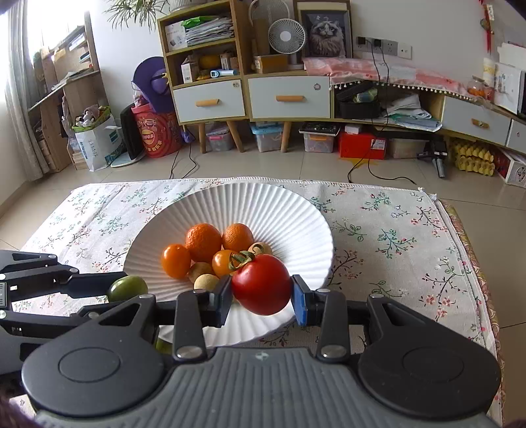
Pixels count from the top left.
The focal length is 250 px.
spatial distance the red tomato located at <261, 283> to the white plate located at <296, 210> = 15 centimeters
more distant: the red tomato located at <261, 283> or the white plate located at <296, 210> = The white plate
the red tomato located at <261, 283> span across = 3 centimeters
